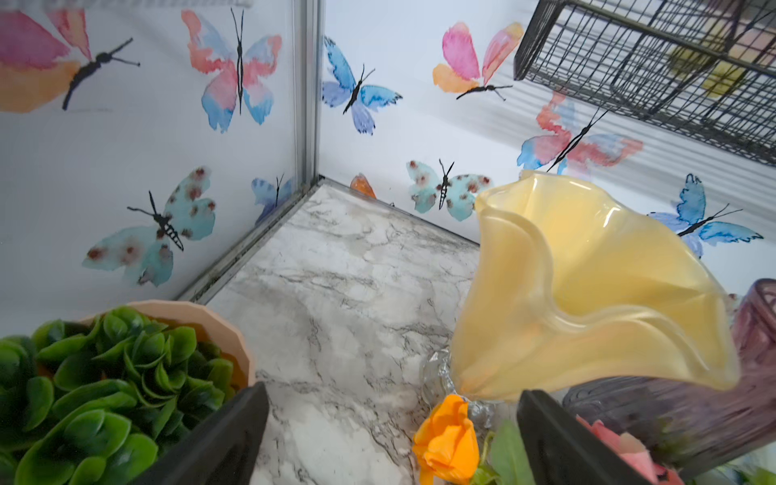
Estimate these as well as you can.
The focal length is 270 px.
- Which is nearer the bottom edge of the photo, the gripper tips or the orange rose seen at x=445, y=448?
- the orange rose seen at x=445, y=448
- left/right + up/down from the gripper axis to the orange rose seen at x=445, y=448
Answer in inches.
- 1.8 inches right, 6.2 inches down
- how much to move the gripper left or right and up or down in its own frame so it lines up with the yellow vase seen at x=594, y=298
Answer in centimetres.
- 15.2 centimetres right, 3.7 centimetres down
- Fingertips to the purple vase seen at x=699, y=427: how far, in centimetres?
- 28.2 centimetres
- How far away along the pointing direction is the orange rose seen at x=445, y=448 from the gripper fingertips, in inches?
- 2.8 inches
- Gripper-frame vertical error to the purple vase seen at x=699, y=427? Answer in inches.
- 5.0 inches down
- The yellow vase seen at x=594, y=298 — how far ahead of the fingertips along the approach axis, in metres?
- 0.104 metres
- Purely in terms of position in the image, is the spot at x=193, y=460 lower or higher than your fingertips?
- lower
